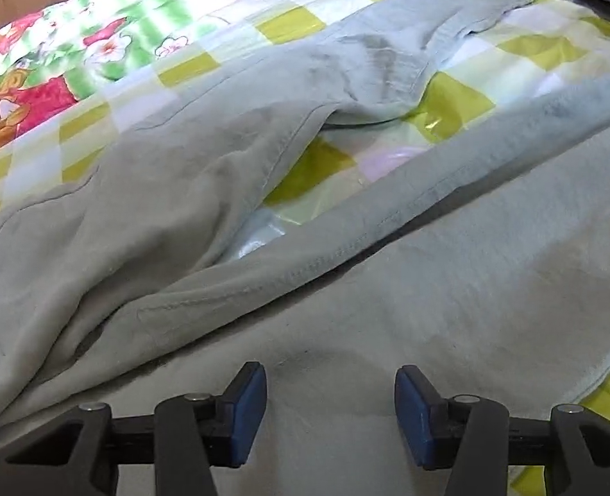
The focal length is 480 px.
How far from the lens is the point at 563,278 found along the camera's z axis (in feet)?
0.535

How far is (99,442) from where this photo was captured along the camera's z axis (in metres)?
0.079

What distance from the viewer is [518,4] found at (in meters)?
0.388

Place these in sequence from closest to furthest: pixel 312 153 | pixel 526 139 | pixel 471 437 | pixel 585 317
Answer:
pixel 471 437 → pixel 585 317 → pixel 526 139 → pixel 312 153

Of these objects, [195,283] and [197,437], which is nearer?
[197,437]

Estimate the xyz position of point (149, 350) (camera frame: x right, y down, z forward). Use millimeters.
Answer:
(-64, 42, 187)

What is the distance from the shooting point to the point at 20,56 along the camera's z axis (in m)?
0.737

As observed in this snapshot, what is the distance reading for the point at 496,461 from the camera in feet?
0.233

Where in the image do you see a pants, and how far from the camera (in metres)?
(210, 216), 0.223 metres

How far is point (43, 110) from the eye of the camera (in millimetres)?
468

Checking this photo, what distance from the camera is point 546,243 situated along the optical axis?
0.578 ft

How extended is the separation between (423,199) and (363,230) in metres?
0.031

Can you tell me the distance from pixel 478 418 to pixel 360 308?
9.0cm

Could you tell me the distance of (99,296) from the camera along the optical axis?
203mm

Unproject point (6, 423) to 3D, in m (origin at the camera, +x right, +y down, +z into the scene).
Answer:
(-0.139, 0.079, 0.179)

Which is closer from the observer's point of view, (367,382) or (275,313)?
(367,382)

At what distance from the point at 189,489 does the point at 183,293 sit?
135 millimetres

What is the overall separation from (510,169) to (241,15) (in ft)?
1.359
